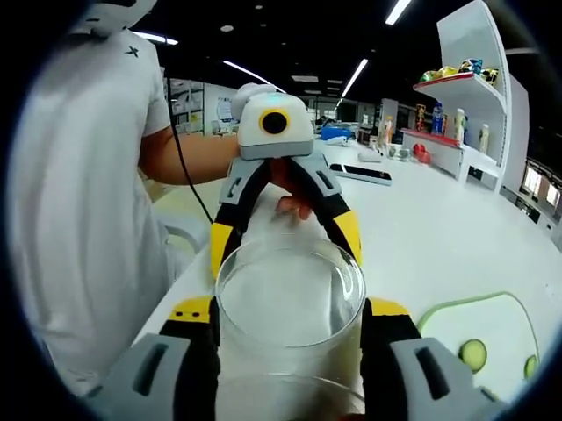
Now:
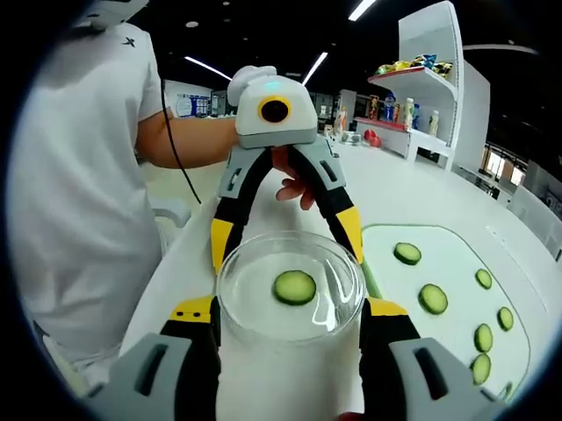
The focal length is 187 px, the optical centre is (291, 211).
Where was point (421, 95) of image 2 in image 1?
[470, 105]
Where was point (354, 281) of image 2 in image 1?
moved
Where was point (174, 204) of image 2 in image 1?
[190, 226]
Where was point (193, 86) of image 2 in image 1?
[234, 90]
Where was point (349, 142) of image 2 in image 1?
[396, 157]
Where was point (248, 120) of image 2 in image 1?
moved
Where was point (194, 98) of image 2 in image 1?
hidden
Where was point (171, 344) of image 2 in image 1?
on the gripper
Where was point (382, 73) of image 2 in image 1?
[428, 80]
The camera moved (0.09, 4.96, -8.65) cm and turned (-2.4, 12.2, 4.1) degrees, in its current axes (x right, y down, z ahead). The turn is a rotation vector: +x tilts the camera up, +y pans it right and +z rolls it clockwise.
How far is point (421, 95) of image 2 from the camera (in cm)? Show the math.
Same point in image 1: (470, 105)
Lens distortion: too large to triangulate
Depth: about 82.0 cm
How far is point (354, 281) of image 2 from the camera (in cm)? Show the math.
Same point in image 1: it moved, so can't triangulate
Depth: about 11.7 cm
